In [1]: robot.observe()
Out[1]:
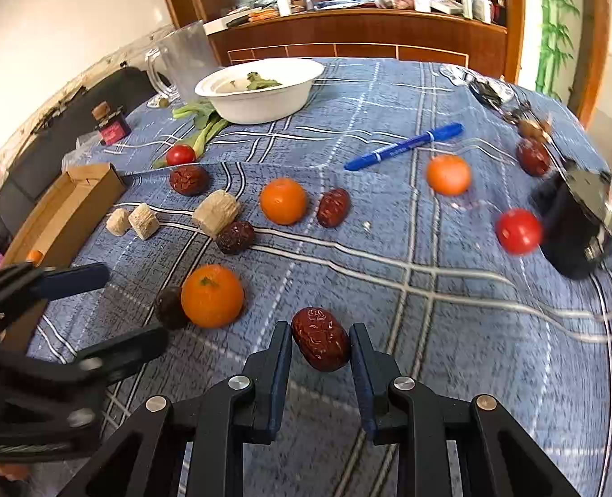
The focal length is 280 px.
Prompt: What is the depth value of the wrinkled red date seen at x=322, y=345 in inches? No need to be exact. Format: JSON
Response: {"answer_in": 4}

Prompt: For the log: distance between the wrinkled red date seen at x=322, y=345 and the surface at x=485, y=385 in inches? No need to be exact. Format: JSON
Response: {"answer_in": 3}

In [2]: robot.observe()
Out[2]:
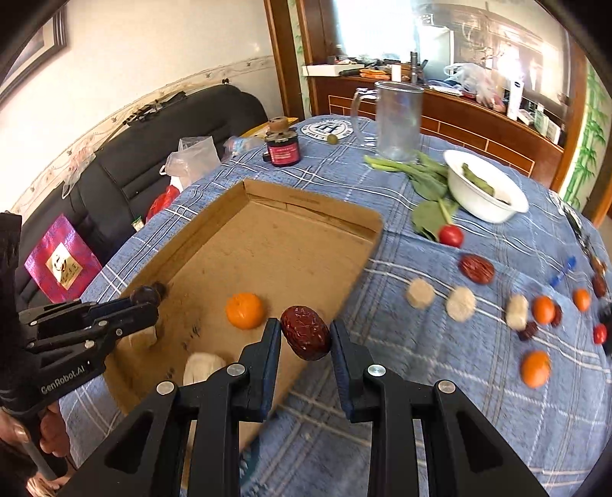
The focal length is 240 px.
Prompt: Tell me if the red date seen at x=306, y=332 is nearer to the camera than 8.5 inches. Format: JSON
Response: {"answer": true}

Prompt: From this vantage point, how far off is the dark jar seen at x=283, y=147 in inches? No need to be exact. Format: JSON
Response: {"answer_in": 15}

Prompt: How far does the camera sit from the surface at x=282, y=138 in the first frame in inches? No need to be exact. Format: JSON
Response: {"answer_in": 10}

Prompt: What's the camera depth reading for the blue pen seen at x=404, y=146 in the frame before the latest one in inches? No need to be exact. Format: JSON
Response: {"answer_in": 9}

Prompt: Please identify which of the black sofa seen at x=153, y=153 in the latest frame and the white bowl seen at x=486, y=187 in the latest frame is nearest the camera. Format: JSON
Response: {"answer": "white bowl"}

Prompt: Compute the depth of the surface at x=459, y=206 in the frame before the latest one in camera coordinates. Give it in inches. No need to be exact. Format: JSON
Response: {"answer_in": 7}

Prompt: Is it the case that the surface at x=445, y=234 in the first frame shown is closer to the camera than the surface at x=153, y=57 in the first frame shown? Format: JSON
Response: {"answer": true}

